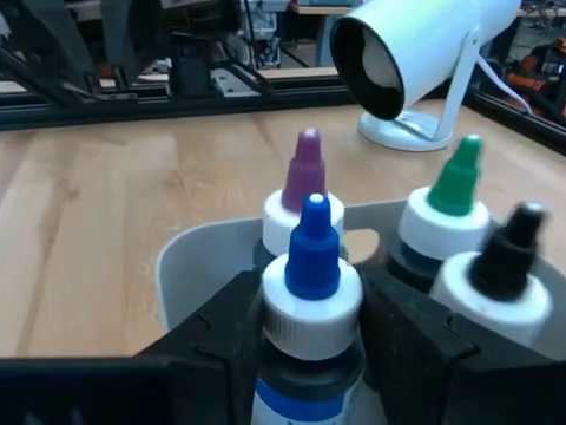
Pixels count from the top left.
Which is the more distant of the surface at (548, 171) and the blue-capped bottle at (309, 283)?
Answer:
the surface at (548, 171)
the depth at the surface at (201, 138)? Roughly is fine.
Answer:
approximately 408mm
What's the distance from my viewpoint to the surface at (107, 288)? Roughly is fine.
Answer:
approximately 226mm
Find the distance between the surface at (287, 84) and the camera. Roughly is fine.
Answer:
approximately 529mm
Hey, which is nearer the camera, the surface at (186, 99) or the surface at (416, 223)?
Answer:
the surface at (416, 223)
